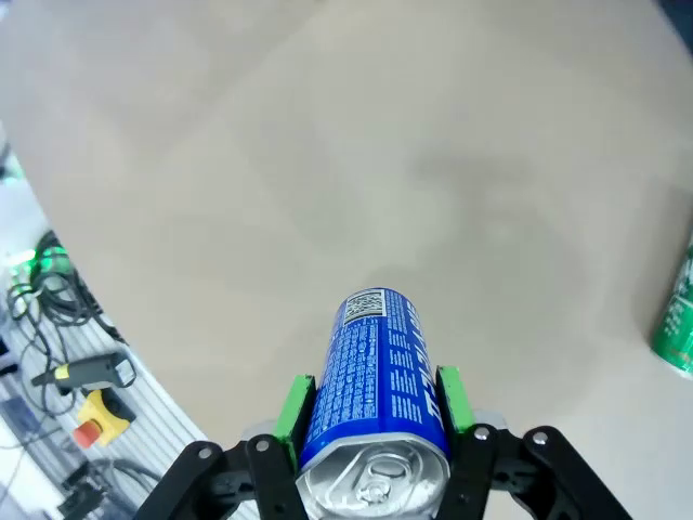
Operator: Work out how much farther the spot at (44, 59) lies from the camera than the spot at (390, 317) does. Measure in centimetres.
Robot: 14.7 cm behind.
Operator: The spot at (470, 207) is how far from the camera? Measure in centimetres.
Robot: Maybe 25.9 cm.
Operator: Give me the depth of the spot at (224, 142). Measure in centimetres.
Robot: Looks like 28.0 cm.
